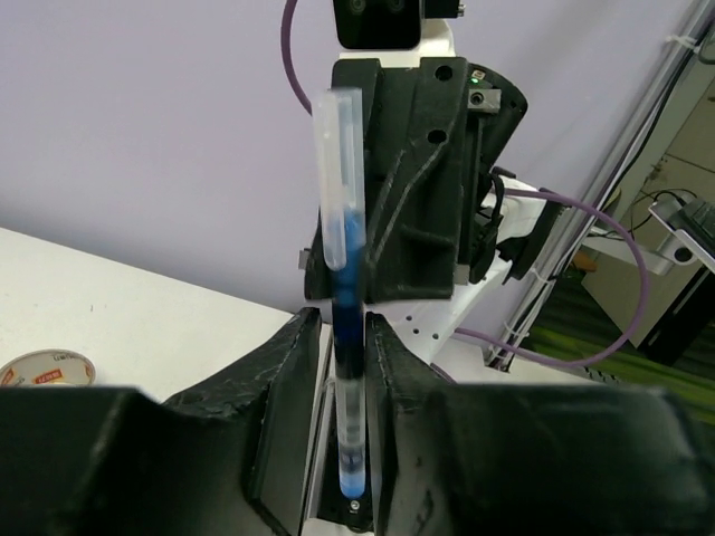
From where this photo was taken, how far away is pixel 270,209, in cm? 69.7
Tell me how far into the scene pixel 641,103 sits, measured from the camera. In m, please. 0.582
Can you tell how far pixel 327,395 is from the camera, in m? 0.570
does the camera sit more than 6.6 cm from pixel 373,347 Yes.
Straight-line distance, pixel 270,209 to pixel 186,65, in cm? 23.3
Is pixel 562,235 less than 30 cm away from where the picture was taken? No.
